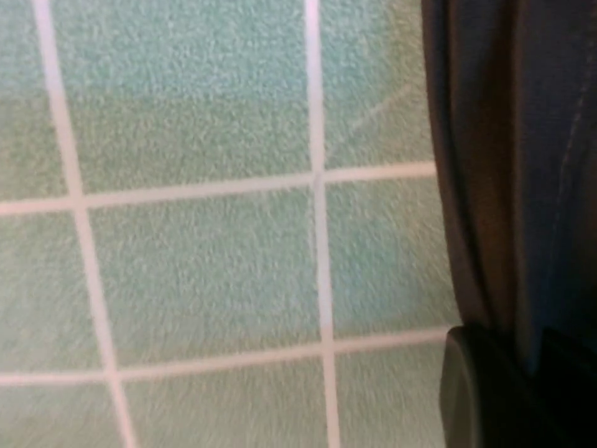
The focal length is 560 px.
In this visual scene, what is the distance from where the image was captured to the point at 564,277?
0.121 m

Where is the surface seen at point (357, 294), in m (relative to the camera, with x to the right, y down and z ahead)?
(0.013, 0.016, 0.126)

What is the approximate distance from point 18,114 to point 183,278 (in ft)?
0.149

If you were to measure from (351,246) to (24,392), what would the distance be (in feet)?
0.266

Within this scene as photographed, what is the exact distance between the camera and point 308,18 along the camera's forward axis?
0.346 ft

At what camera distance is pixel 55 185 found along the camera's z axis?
11.2 centimetres

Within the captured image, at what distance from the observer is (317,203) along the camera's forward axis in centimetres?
11.8

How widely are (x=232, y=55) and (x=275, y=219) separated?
0.112ft

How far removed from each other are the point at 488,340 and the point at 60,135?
0.091m

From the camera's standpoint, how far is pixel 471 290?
0.384 ft

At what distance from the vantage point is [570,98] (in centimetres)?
11.1

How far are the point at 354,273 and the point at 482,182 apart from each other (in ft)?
0.107

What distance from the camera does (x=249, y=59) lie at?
0.107 metres

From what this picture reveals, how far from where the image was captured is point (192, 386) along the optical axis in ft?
0.425

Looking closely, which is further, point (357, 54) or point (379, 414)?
point (379, 414)

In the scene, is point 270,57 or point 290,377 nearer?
point 270,57

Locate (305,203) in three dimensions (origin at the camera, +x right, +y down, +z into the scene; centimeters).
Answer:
(0.1, -0.4, 11.8)

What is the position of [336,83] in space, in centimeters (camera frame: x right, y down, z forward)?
(0.7, -2.7, 11.0)

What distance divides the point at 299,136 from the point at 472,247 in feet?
0.137

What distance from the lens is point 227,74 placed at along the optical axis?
10.7 centimetres
